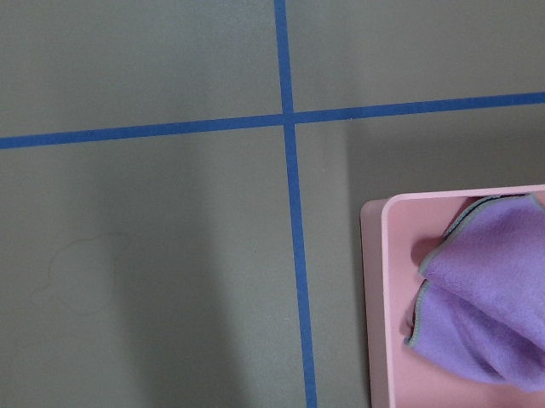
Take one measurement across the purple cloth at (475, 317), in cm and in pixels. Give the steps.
Physical size: about 15.6 cm
Endpoints: (475, 203), (475, 380)
Size in pixels = 380 - 203 = 177 px
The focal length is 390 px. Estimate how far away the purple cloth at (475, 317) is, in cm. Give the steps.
Distance from the camera = focal length * physical size / size in pixels = 390 * 15.6 / 177 = 34.4 cm
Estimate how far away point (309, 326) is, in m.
0.36
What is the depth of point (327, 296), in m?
0.36
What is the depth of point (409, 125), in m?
0.35
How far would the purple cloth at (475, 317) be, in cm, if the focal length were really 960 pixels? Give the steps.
Distance from the camera = focal length * physical size / size in pixels = 960 * 15.6 / 177 = 84.6 cm
